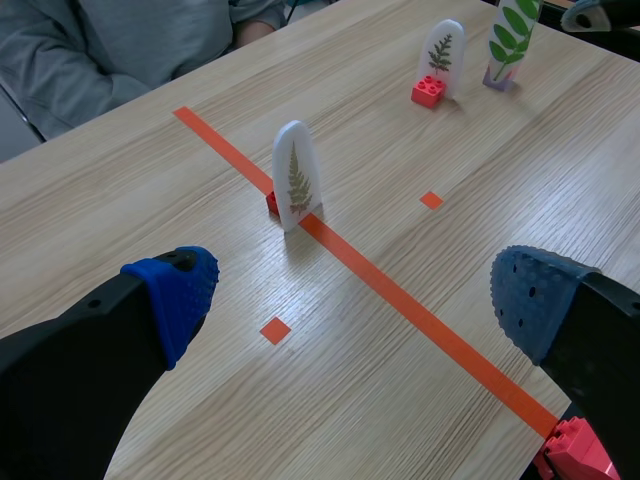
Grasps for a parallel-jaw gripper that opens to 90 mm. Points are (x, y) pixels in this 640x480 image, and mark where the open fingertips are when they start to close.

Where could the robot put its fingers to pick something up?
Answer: [[262, 170], [318, 139]]

